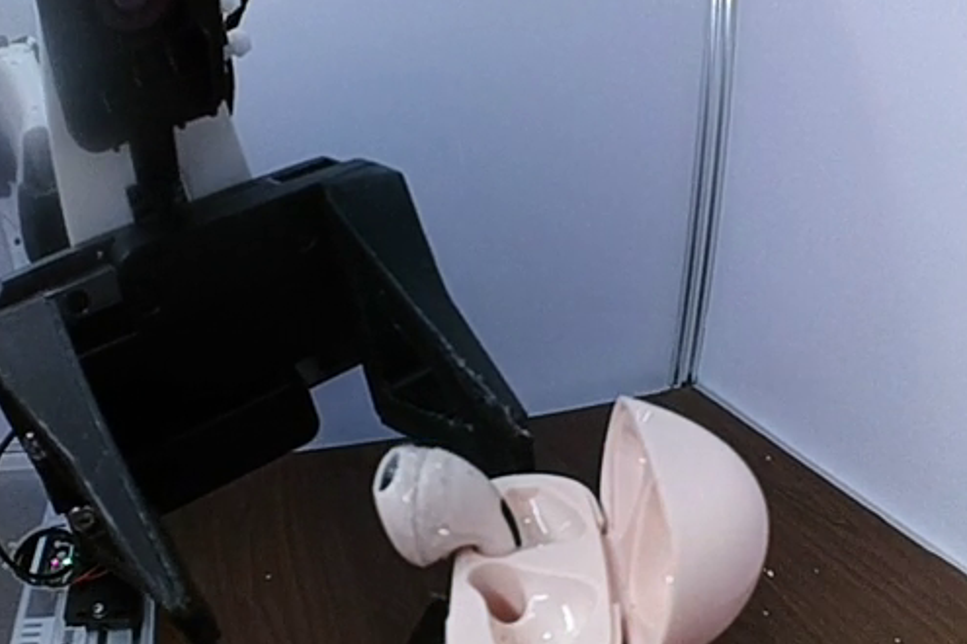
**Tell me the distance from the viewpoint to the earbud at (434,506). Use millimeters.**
81 mm

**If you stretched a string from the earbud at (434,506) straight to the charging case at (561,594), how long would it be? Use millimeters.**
20 mm

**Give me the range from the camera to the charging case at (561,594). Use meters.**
0.075 m

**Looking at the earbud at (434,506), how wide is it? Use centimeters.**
1.7 cm

